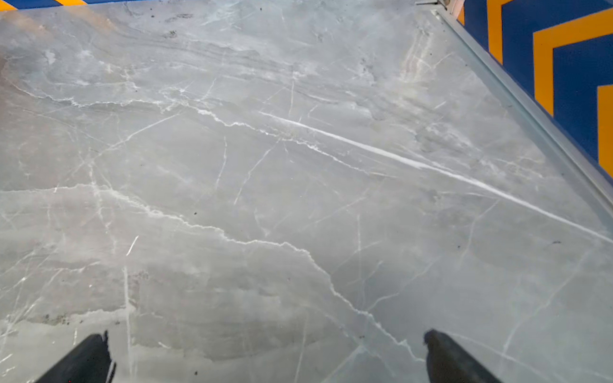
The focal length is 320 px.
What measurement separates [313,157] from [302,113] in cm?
4.3

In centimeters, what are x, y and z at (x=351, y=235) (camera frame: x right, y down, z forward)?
(2.5, 2.4, 19.5)

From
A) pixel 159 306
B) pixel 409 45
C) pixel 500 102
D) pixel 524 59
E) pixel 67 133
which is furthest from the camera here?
pixel 524 59

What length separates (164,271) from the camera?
17.1 cm

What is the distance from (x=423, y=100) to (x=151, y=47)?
25.0 centimetres

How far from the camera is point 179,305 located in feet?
0.532

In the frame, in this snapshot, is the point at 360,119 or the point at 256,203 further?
the point at 360,119

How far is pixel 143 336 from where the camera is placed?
15.2cm

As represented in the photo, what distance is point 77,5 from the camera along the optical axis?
1.043 ft

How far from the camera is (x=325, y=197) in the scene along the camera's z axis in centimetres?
20.8

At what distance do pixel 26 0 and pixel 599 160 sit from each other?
61.6 cm

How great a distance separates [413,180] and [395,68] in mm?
119

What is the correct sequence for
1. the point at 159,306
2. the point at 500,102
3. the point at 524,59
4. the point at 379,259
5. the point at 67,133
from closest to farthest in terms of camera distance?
the point at 159,306, the point at 379,259, the point at 67,133, the point at 500,102, the point at 524,59

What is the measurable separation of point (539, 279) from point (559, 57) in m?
0.239

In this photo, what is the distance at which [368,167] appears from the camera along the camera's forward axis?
22.5cm

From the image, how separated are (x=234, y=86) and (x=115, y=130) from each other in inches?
3.90

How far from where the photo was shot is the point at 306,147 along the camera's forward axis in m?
0.230

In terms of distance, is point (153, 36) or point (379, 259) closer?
point (379, 259)

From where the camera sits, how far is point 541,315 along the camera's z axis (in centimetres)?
18.2

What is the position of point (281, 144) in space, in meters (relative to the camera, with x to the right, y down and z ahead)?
(-0.019, -0.033, 0.230)

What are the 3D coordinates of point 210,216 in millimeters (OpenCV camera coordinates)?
(-60, 14, 192)

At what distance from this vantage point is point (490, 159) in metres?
0.239

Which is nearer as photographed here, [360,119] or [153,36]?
[360,119]
